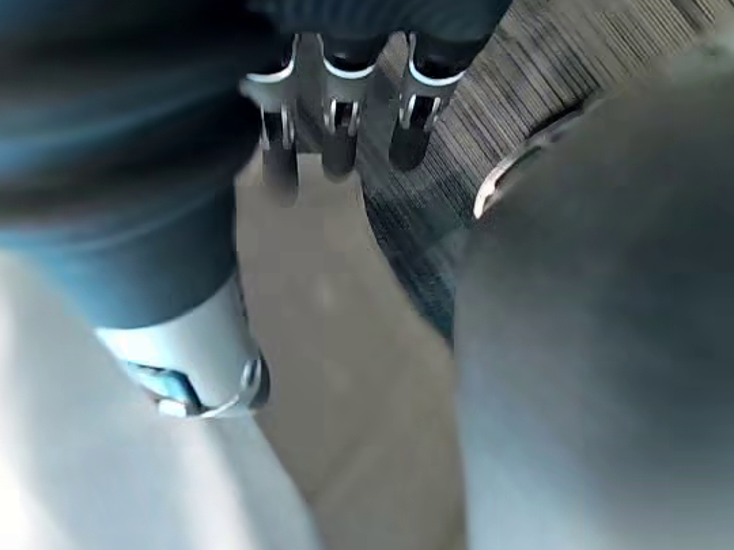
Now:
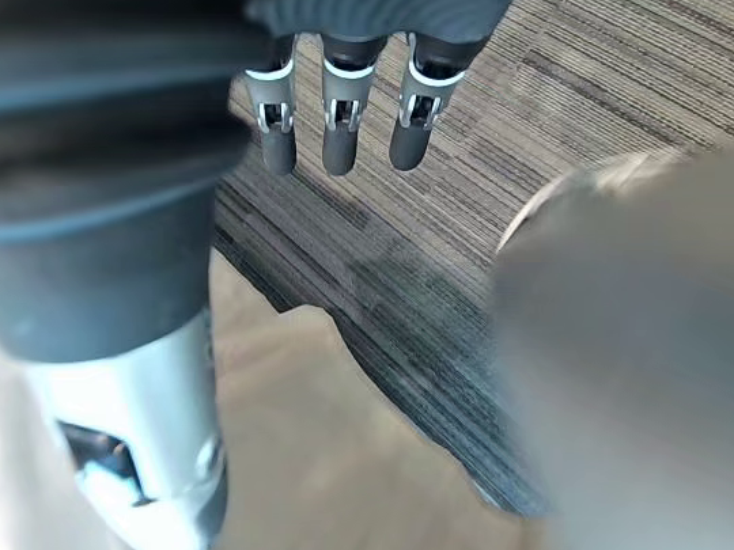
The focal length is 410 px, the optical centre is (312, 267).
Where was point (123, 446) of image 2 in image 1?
on the gripper
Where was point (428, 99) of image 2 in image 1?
on the gripper
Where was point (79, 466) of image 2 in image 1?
on the gripper
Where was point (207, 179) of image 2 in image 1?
on the gripper
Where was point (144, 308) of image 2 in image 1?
on the gripper
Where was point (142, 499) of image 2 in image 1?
on the gripper
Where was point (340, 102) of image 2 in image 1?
on the gripper
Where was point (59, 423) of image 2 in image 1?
on the gripper
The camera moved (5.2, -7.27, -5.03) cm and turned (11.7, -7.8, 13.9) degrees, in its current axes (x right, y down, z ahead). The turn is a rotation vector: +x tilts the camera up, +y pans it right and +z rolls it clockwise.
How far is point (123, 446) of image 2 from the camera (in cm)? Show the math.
In image 1: it moves with the camera, so can't triangulate
Depth by eye: about 7.0 cm
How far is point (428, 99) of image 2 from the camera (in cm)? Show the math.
In image 1: it moves with the camera, so can't triangulate
Depth by eye: about 13.2 cm
